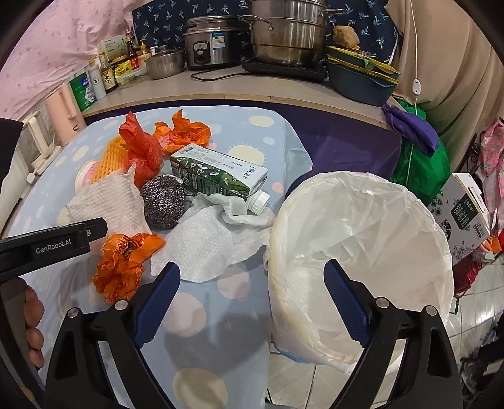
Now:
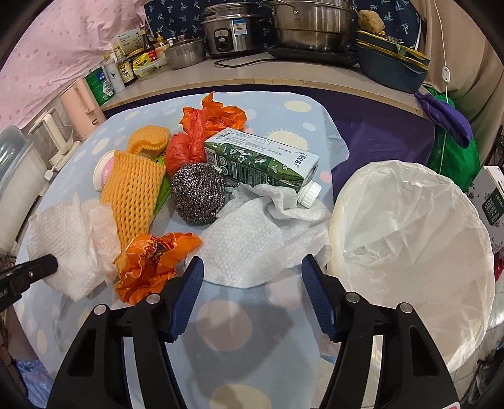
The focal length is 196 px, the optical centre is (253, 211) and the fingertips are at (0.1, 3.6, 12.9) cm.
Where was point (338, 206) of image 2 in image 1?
[281, 213]
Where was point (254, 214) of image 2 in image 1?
[208, 219]
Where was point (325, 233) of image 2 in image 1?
[266, 235]
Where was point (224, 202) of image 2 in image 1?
[184, 210]
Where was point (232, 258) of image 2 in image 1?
[190, 256]
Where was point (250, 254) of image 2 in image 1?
[205, 253]
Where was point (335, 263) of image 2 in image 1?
[274, 261]
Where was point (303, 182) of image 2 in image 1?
[250, 192]
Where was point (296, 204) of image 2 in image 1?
[246, 211]
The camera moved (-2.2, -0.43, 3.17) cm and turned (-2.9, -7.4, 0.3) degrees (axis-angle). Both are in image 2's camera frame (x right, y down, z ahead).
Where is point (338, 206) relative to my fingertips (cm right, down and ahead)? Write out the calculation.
Match in image 1: (281, 213)
Lens distortion: too large to triangulate
Depth ≈ 16.9 cm
Right of the camera ≈ 7.9 cm
Down from the camera ≈ -0.5 cm
Offset = (right, down, depth) − fingertips = (7.9, -0.5, 16.9) − (0.1, 3.6, 12.9) = (7.8, -4.1, 4.0) cm
Would closing now pinch that exact spot? no
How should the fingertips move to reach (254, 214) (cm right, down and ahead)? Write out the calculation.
Match in image 1: (208, 219)
Lens distortion: small
Without the rotation = (208, 219) rotated by (2.9, 7.4, -0.3) degrees = (234, 209)
Parallax in x = 234 − 254 = -20 px
Pixels from centre = 234 − 253 = -19 px
Depth = (focal length × move right − pixels from centre × move ahead) / parallax = (196 × (-2.2) − (-19) × 3.17) / (-20) = (-431.2 − (-60.23)) / (-20) = -370.97 / (-20) = 18.5 cm
Right of the camera = (x − centre x) × depth / focal length = (254 − 253) × 18.5 / 196 = 0.1 cm
Down from the camera = (y − centre y) × depth / focal length = (214 − 211) × 18.5 / 196 = 0.3 cm
Offset = (right, down, depth) − fingertips = (0.1, 0.3, 18.5) − (0.1, 3.6, 12.9) = (0.0, -3.3, 5.6) cm
Would closing now pinch that exact spot? no
